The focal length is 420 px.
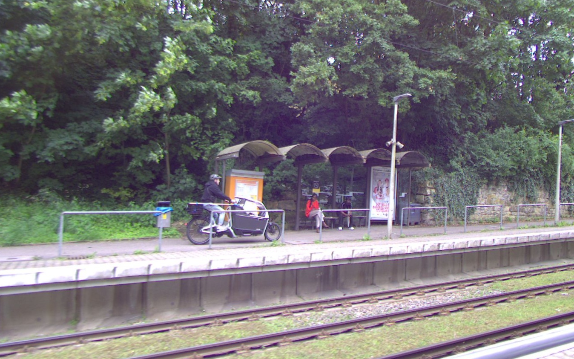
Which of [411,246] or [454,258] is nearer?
[411,246]

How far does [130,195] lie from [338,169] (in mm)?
8043

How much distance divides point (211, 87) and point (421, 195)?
9.16 metres

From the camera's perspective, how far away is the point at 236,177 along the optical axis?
1325 cm

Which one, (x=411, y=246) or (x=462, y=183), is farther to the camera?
(x=462, y=183)

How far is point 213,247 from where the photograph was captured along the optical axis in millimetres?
10168

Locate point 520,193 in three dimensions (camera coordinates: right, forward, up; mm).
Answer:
(11176, 19422, -652)

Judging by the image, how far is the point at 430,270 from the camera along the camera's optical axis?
41.3 feet

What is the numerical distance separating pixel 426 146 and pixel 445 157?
3.82 feet

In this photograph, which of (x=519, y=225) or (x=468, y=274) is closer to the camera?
(x=468, y=274)

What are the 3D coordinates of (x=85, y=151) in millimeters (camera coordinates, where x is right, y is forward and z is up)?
(-6143, 13254, 803)

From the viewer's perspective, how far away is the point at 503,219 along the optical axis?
18156 millimetres

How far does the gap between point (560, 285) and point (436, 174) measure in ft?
23.1

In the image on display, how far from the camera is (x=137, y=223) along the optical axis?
13411 mm

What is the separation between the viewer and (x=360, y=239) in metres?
11.7

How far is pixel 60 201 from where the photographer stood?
1379cm

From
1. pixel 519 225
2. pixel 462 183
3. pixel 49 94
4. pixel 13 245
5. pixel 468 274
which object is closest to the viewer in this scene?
pixel 13 245

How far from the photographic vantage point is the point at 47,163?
46.2 ft

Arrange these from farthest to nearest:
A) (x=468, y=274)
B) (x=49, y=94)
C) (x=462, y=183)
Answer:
(x=462, y=183)
(x=49, y=94)
(x=468, y=274)

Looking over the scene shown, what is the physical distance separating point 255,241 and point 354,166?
7.00m

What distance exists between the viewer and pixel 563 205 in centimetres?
2103

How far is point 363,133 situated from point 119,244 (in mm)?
9926

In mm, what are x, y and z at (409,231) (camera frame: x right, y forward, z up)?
(4111, 13823, -1671)
